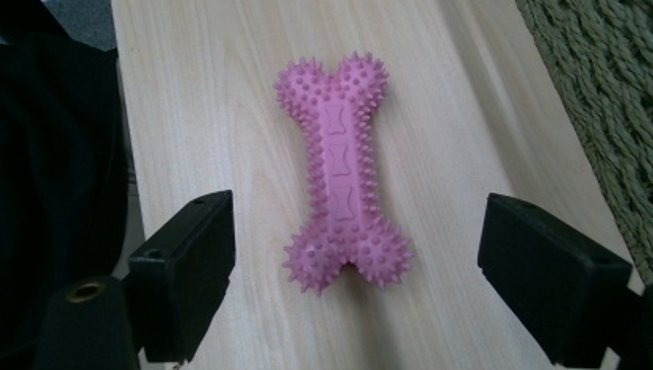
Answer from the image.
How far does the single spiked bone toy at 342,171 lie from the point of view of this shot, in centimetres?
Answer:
15.7cm
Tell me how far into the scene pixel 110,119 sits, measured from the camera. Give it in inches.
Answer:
10.9in
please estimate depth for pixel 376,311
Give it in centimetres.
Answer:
16.9cm
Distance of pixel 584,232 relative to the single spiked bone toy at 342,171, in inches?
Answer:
5.0in
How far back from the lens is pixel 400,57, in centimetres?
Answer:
20.0cm
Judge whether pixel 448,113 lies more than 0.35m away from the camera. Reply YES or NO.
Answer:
NO
